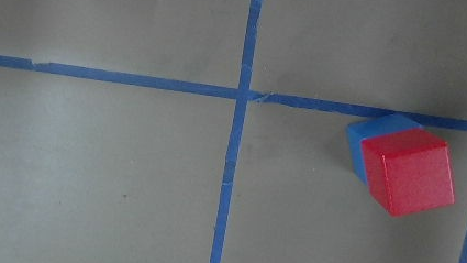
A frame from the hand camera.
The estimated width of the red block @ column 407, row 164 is 2.4 in.
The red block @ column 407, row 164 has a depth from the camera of 14.7 in.
